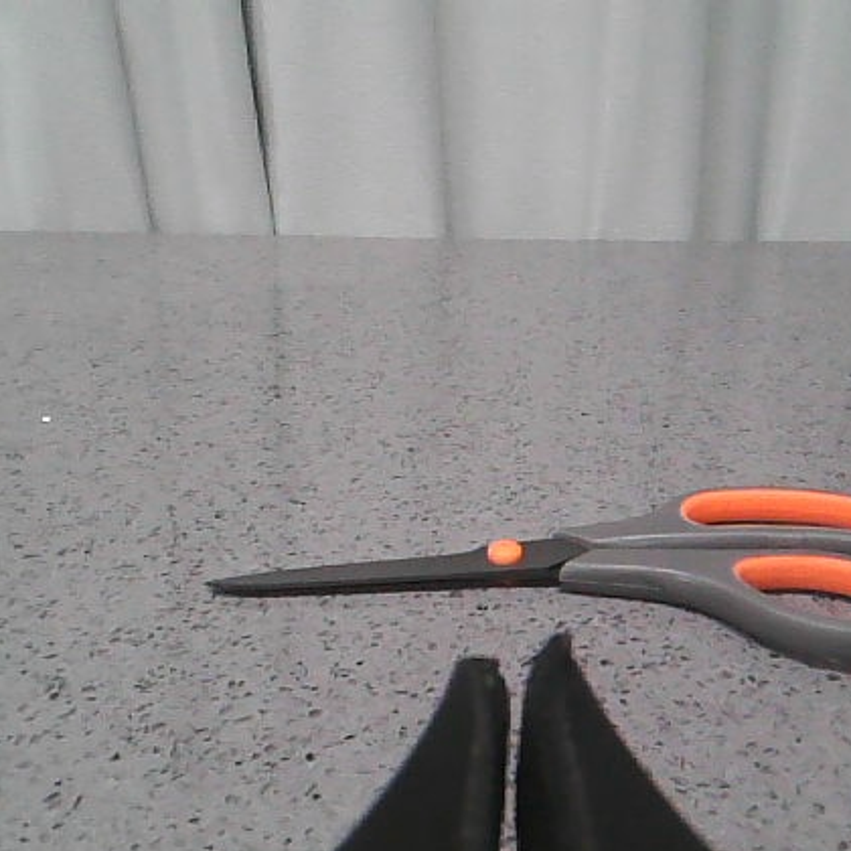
Input: For this frame, decide whether the end effector is aligned with the scissors at pixel x=679, y=568 to within 3 centimetres. Reply YES or NO.
Output: NO
Input: Ignoring left-right and up-down, how far ahead of the fingers along the tool axis is the scissors at pixel x=679, y=568, in cm? Leave out the unit.
Output: 14.5
